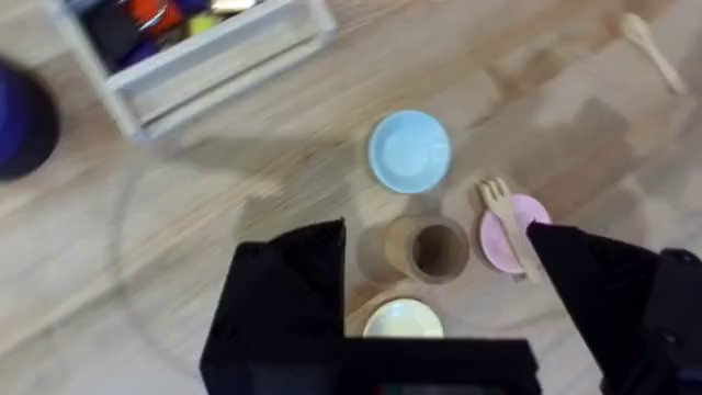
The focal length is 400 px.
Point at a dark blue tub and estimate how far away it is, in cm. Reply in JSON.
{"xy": [20, 121], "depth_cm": 27.3}
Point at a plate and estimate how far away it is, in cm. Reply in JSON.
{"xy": [507, 244], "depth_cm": 40.1}
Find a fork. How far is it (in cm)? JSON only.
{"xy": [507, 219], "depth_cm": 39.6}
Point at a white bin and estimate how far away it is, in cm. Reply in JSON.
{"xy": [197, 44], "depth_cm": 30.9}
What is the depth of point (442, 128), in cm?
39.2
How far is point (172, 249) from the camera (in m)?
0.344
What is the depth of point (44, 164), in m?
0.325
